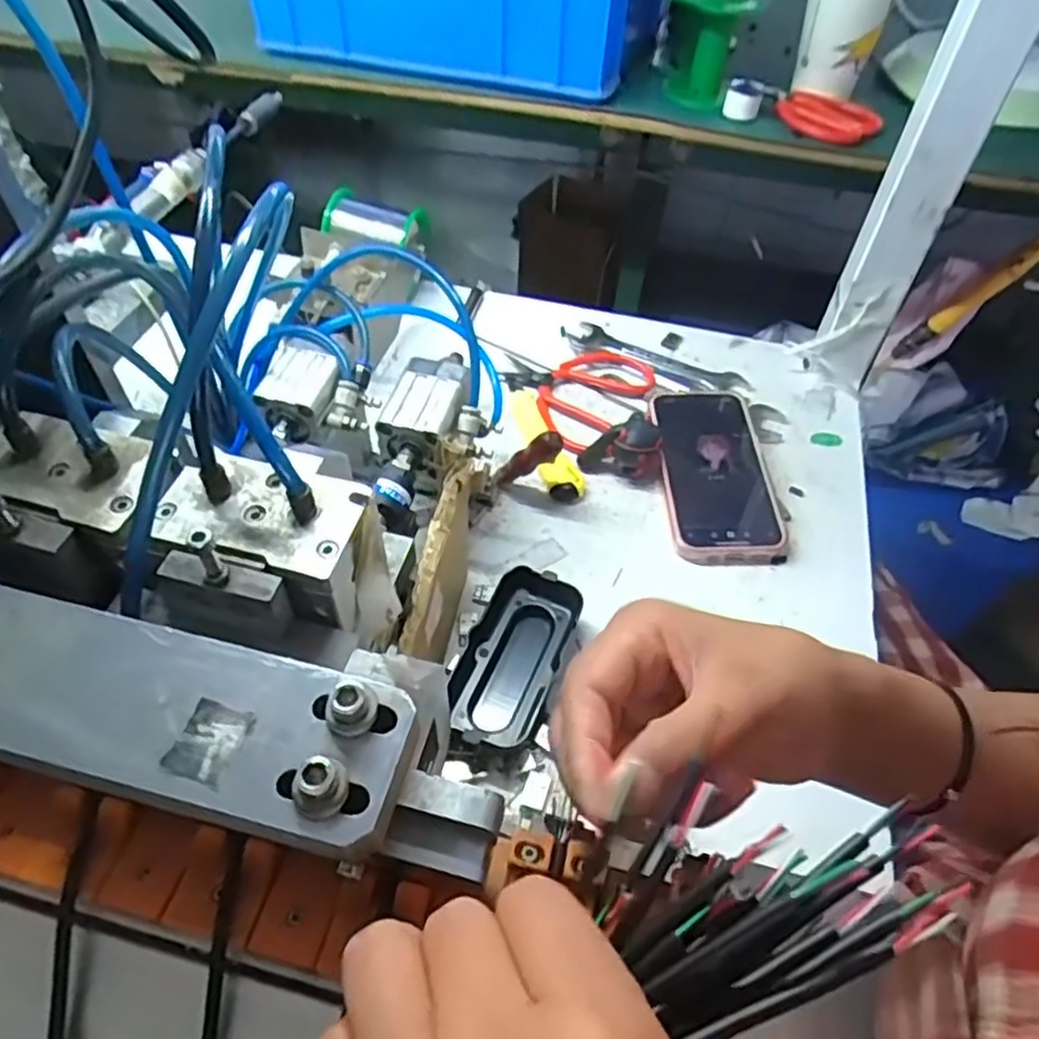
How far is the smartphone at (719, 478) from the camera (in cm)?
52.1
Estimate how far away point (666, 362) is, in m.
0.60
